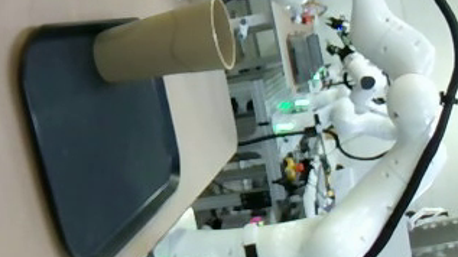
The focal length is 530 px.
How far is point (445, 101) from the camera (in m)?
1.012
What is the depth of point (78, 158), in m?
0.560
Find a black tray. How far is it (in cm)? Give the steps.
Pixel: (103, 137)
Edge pixels: (77, 24), (127, 239)
Apparent size = √((127 − 77)² + (239 − 24)²) = 221 px
True size ≈ 26.2 cm
Distance from the camera = focal length × true size / apparent size = 530 × 26.2 / 221 = 62.8 cm
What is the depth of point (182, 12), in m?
0.593
